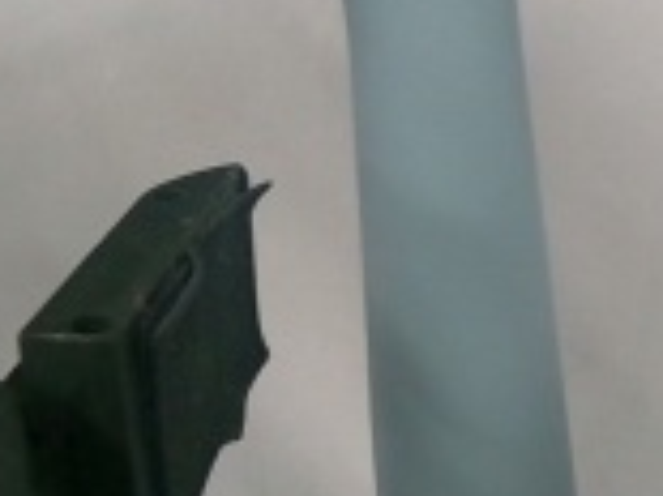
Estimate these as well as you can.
Between point (164, 241) and the brush handle at (451, 292), the one that lies farther from the camera is the brush handle at (451, 292).
The depth at point (198, 365) is 3.4 in.
Of point (635, 49) and point (489, 211), the one with the larger depth is point (635, 49).
Comparing how far point (164, 425) and point (506, 322) are from the camera, the nearer is point (164, 425).
The actual distance between the brush handle at (451, 292) and point (489, 211) is close to 0.5 in.
Point (151, 74) lies at roughly 11.3 in from the camera.
